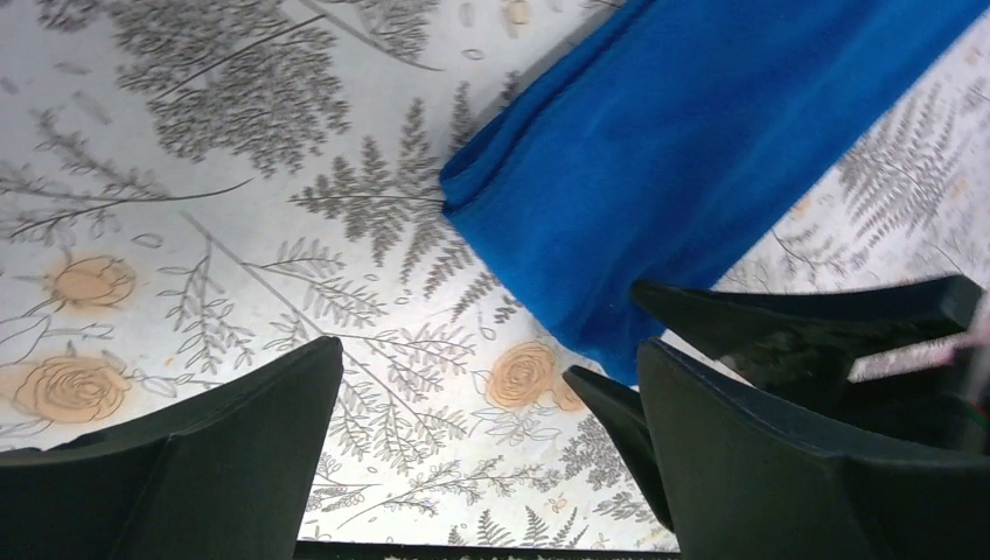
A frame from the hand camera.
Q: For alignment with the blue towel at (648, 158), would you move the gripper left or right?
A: Easy: right.
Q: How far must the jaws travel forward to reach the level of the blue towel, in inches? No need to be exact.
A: Around 4 in forward.
